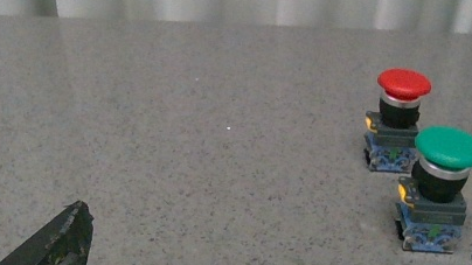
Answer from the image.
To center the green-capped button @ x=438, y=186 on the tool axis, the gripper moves 10.9 cm right and 10.4 cm down.
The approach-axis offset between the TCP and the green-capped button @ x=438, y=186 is 13.5 cm.
